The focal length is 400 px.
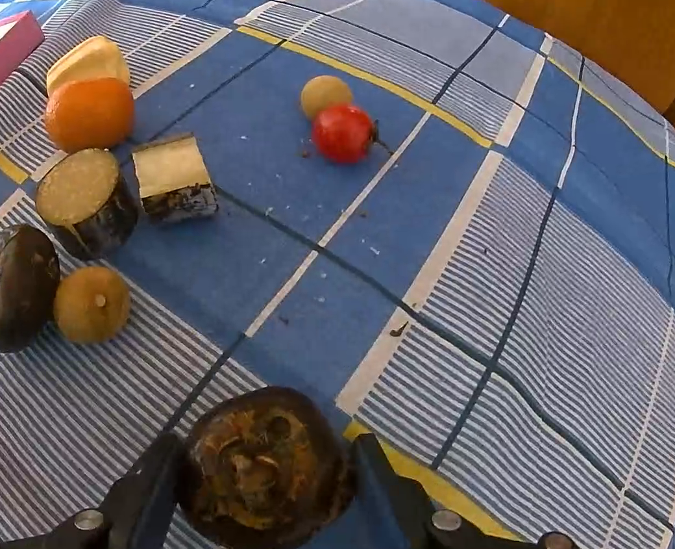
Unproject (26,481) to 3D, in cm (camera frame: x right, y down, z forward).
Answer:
(-10.3, 6.7, 9.0)

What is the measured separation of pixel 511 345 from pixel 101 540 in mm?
145

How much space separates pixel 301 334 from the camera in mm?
133

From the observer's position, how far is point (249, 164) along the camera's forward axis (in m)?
0.164

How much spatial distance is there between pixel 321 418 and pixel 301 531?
0.032 meters

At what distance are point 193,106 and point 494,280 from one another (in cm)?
16.0

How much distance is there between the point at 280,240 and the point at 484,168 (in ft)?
0.351

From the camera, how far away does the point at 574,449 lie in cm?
12.8

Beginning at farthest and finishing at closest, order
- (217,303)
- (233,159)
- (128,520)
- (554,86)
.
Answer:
1. (554,86)
2. (233,159)
3. (217,303)
4. (128,520)

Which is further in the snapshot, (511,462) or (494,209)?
(494,209)

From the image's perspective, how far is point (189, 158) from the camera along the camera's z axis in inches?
4.98

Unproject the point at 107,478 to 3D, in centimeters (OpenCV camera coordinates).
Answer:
(-7.2, 6.4, 9.9)

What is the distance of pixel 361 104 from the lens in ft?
0.623

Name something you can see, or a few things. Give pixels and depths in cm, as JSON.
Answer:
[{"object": "red fruit", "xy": [343, 133], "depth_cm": 15.8}, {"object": "yellow wedge", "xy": [90, 65], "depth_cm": 15.8}, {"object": "dark brown round fruit", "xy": [265, 474], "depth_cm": 8.8}, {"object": "tan ball", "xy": [91, 303], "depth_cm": 10.6}]

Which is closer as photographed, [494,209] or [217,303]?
[217,303]

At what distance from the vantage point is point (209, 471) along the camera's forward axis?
0.285 ft

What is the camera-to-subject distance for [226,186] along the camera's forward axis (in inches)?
6.19

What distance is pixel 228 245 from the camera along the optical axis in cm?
14.4
